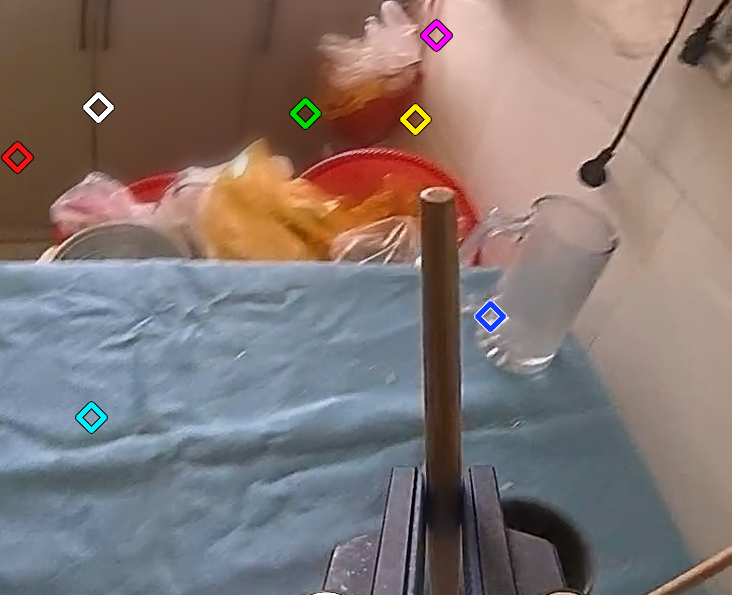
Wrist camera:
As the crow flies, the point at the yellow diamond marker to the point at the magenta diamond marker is 0.2 m.
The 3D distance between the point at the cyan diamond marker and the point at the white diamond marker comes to 1.1 m.
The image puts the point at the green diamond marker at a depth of 1.5 m.
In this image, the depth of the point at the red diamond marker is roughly 1.4 m.
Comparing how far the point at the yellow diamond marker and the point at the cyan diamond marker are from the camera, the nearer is the point at the cyan diamond marker.
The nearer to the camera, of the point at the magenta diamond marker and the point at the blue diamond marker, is the point at the blue diamond marker.
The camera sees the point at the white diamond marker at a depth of 1.3 m.
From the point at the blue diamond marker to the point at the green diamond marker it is 1.1 m.
